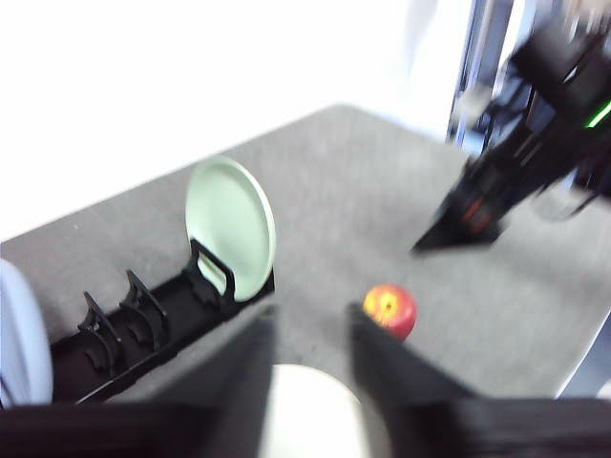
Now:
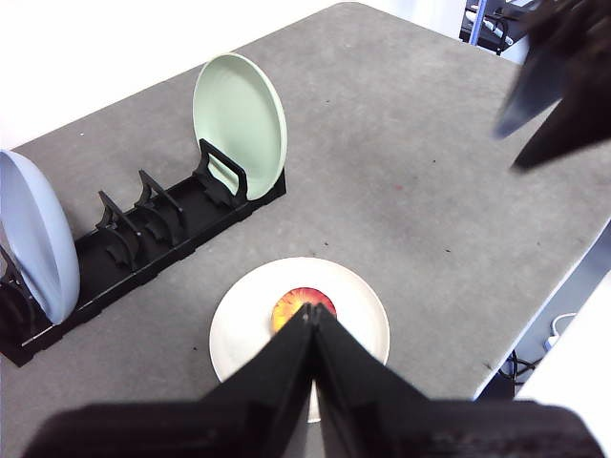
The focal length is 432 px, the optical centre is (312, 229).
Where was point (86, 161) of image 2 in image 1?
[76, 255]
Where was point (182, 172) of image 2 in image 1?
[172, 268]
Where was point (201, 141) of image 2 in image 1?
[192, 241]
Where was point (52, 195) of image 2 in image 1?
[32, 307]
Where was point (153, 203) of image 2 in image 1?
[138, 302]
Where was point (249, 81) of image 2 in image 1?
[241, 186]
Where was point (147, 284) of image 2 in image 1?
[124, 392]
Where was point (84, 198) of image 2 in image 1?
[70, 295]
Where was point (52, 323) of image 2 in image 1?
hidden
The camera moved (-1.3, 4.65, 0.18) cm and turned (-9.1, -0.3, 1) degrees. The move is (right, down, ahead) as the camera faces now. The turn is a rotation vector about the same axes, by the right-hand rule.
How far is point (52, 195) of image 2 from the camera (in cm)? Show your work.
Same point in image 1: (32, 307)
Lens distortion: small
Without the rotation = (32, 307) rotated by (9.1, 0.3, -1) degrees = (41, 242)
Parallax in y = 242 - 195 = 47 px
Pixels from centre = 242 - 229 = 13 px
Depth = (focal length · move down - pixels from centre · move ahead) / parallax = (432 · 4.65 - 13 · 0.18) / 47 = (2008.8 - 2.34) / 47 = 2006.46 / 47 = 42.7 cm
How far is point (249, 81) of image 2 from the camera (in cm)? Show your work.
Same point in image 1: (241, 186)
Lens distortion: small
Without the rotation = (241, 186) rotated by (9.1, 0.3, -1) degrees = (240, 116)
Parallax in y = 116 - 81 = 35 px
Pixels from centre = 116 - 229 = -113 px
Depth = (focal length · move down - pixels from centre · move ahead) / parallax = (432 · 4.65 - (-113) · 0.18) / 35 = (2008.8 - (-20.34)) / 35 = 2029.14 / 35 = 58.0 cm
